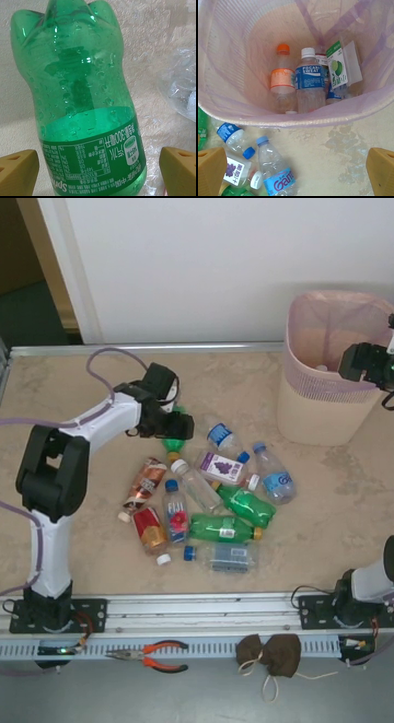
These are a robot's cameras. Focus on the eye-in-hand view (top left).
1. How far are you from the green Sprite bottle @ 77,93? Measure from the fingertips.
About 42 millimetres straight-line.
